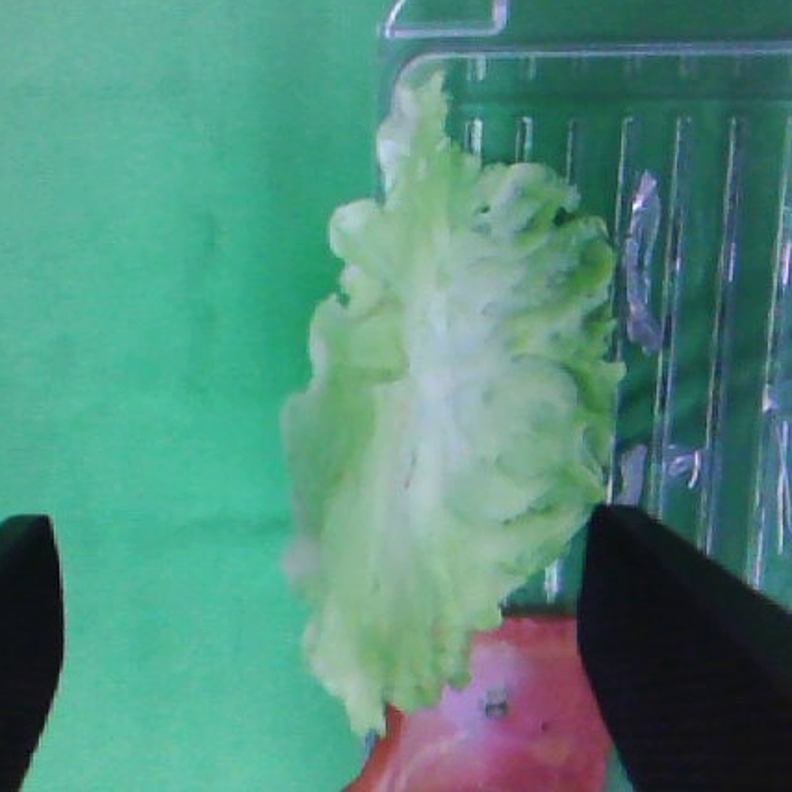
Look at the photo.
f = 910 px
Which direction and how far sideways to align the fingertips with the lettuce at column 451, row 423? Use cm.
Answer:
right 2.9 centimetres
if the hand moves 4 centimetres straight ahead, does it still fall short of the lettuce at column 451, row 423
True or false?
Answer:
true
